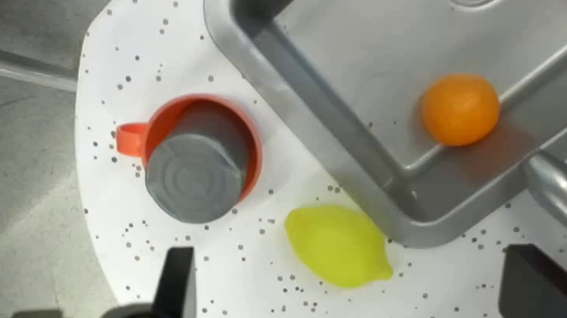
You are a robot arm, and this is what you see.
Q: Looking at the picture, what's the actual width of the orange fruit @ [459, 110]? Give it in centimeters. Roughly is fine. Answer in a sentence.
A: A grasp on the orange fruit @ [459, 110] requires a jaw opening of about 4 centimeters.
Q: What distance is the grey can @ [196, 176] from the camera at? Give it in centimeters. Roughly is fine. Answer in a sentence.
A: Seen from the camera, the grey can @ [196, 176] lies at a depth of 25 centimeters.
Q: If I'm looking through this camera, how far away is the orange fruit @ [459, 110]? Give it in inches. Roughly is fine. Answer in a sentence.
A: The estimated depth of the orange fruit @ [459, 110] from the camera is 12 inches.
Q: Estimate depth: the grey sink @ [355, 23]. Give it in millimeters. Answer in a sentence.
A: The z-distance from the camera to the grey sink @ [355, 23] is 333 millimeters.
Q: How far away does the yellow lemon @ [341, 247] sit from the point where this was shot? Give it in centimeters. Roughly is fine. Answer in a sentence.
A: Looking through the camera, the yellow lemon @ [341, 247] is about 31 centimeters away.
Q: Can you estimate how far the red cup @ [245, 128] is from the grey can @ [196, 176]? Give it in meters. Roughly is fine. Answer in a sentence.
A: Taking depth into account, the grey can @ [196, 176] and the red cup @ [245, 128] are 0.04 meters apart.
